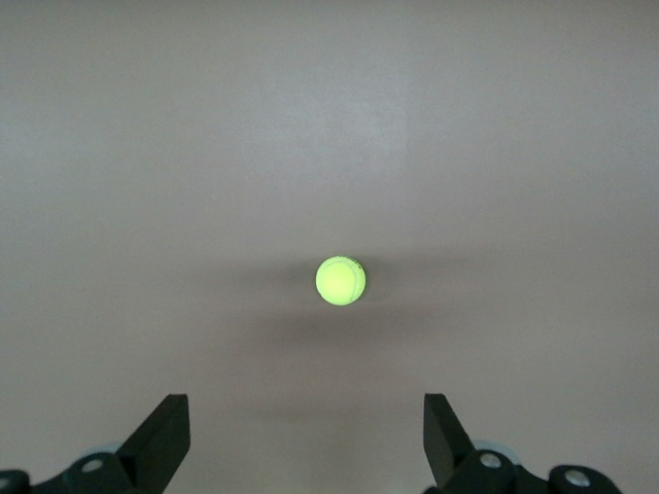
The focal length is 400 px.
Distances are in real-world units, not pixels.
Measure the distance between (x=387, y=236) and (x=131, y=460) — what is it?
1.530 feet

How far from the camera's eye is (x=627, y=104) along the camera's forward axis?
0.511 metres

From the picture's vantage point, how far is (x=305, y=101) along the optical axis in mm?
528

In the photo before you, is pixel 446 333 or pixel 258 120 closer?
pixel 258 120

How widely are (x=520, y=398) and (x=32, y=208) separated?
76.0 cm

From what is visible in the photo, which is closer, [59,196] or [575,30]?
[575,30]

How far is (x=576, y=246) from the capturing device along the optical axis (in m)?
0.542

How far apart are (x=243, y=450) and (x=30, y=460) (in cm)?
34.8

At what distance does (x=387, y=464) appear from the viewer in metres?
0.607

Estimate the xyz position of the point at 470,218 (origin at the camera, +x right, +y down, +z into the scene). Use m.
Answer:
(0.187, -0.045, 0.543)

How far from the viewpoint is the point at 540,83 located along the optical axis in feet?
1.678

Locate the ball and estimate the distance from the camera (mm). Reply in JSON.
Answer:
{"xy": [341, 280], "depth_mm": 485}

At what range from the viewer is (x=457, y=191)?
0.538 metres

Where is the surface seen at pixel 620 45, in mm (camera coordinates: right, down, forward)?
(363, -260, 500)

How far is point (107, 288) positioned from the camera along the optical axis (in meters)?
0.583

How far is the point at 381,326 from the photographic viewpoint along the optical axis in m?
0.573

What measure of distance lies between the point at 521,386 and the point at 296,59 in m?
0.556
